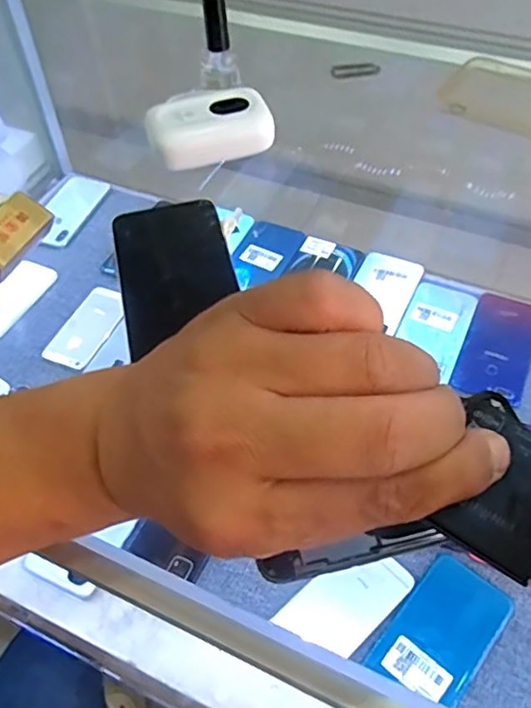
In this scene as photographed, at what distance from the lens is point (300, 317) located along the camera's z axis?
0.176 metres

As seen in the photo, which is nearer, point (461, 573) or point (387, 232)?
point (461, 573)

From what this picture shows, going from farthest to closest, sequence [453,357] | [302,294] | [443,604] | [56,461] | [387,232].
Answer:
[387,232] > [453,357] > [443,604] > [56,461] > [302,294]

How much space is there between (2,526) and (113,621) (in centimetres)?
33.4

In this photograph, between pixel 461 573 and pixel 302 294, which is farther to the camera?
pixel 461 573

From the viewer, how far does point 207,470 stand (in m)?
0.164

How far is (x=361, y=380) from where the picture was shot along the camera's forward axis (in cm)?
16.8

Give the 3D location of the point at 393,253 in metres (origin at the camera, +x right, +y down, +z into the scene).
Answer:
(0.166, -0.129, 0.780)

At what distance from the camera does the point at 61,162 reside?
901 mm

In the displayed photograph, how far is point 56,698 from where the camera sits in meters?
0.564

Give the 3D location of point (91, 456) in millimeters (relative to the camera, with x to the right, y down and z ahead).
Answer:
(-65, 39, 221)

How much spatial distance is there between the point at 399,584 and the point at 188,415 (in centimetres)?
40.6

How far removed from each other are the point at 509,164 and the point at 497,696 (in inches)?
28.29

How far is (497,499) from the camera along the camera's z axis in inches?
7.21

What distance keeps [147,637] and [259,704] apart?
0.362 ft

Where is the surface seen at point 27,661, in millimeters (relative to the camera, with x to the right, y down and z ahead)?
(-241, 312, 581)

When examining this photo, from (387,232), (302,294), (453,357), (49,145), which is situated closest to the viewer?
(302,294)

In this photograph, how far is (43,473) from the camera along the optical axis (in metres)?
0.217

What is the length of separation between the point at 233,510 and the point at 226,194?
2.405ft

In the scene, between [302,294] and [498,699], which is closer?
[302,294]

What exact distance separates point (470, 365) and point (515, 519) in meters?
0.485

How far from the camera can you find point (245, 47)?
3.211 feet

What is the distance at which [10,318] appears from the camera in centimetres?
73.9
